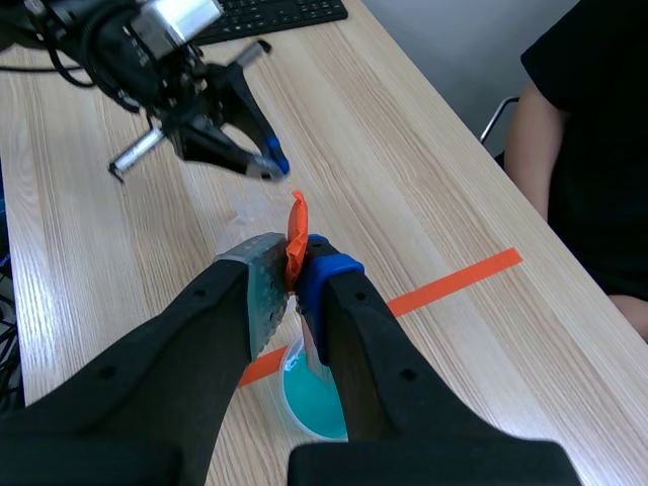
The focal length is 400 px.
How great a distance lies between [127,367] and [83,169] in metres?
0.53

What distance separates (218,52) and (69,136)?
0.836 ft

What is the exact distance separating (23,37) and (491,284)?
48.7 centimetres

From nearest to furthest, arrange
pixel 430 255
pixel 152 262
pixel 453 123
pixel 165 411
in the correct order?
1. pixel 165 411
2. pixel 152 262
3. pixel 430 255
4. pixel 453 123

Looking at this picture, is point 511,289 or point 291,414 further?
point 511,289

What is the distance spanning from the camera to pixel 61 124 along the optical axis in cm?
53.2

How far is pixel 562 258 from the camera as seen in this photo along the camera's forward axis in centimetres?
48.7

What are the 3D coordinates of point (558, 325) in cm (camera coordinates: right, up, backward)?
(25.8, -9.6, -44.4)

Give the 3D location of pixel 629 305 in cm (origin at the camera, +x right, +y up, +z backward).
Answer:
(45.0, -9.7, -58.8)

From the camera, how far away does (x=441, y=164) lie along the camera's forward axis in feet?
1.79

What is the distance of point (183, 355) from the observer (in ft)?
0.24

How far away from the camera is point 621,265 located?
580 millimetres

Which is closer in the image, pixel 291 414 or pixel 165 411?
pixel 165 411

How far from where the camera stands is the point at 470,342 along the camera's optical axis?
42.7 centimetres

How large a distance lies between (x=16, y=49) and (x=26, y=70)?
5.9cm

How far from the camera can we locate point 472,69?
2.845ft

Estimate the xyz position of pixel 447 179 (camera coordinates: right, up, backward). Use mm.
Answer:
(157, 82, -534)

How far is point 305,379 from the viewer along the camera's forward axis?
15.01 inches

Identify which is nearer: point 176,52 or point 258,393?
point 176,52

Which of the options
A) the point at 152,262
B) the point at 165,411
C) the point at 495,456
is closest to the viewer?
the point at 495,456

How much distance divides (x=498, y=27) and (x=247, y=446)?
0.85 m

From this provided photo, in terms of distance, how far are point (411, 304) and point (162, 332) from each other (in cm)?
39.3

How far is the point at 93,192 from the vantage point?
0.48 m
